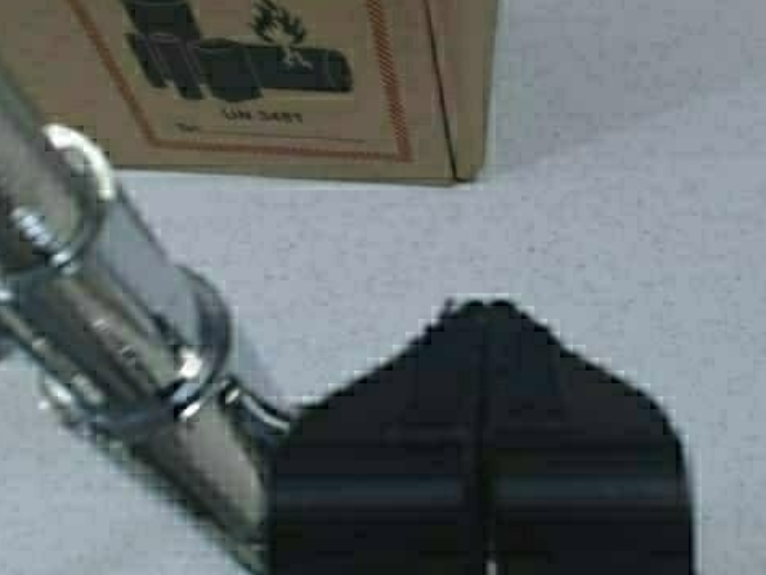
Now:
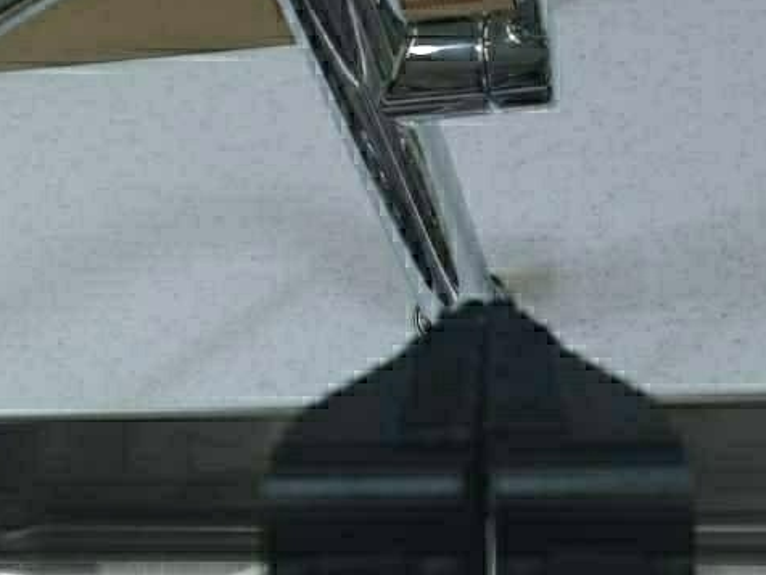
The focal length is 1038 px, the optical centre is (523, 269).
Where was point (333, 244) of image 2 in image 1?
hidden
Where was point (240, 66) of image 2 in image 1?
hidden
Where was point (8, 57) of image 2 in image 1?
out of view
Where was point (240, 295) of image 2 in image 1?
[61, 545]
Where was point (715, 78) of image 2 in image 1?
[689, 306]
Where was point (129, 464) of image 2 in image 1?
out of view
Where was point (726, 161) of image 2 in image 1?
[694, 431]
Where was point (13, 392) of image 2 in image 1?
out of view
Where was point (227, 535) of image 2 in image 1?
out of view
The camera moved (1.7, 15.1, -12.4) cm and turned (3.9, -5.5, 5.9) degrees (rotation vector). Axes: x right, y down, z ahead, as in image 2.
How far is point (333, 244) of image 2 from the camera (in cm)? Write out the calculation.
Same point in image 1: hidden, so can't triangulate
Estimated depth ~ 57.9 cm
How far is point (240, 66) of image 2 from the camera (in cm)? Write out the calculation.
Same point in image 1: hidden, so can't triangulate
Estimated depth ~ 66.5 cm
